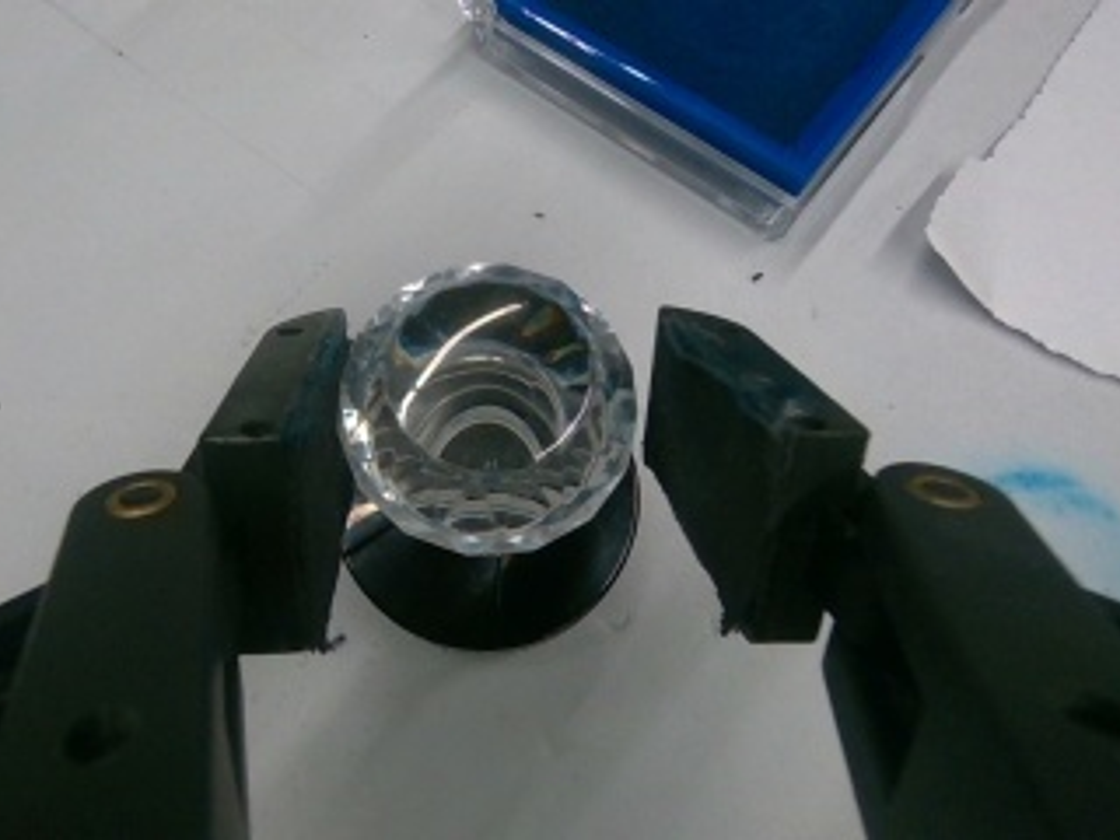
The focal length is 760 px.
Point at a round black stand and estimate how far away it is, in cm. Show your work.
Location: (474, 603)
Edges: (369, 595), (627, 546)
Span in pixels = √((627 − 369)² + (595 − 546)²) = 263 px
Physical span ≈ 4.9 cm
Depth = focal length × physical span / span in pixels = 760 × 4.9 / 263 = 14.2 cm
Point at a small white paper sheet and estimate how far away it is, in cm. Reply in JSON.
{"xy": [1065, 222], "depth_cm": 16.4}
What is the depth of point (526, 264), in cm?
16.7
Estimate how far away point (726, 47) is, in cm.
16.5
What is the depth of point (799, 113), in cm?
15.9
